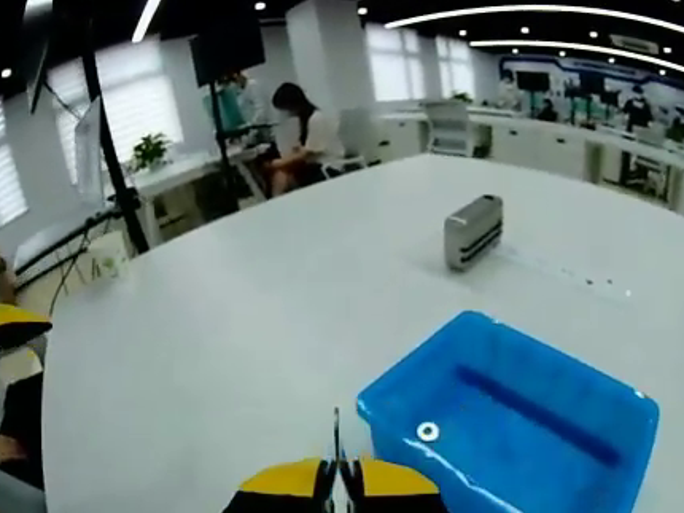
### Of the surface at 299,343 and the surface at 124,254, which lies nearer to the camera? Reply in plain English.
The surface at 299,343, by the look of it.

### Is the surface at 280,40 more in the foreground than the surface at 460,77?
Yep

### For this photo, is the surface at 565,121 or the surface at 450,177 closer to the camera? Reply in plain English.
I'd say the surface at 450,177.

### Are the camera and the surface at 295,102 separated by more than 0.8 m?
Yep

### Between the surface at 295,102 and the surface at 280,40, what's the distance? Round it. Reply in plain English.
It comes to 3.1 m.

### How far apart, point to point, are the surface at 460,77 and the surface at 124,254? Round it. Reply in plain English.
approx 7.0 m

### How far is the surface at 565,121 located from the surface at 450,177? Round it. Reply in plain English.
It comes to 5.0 m.

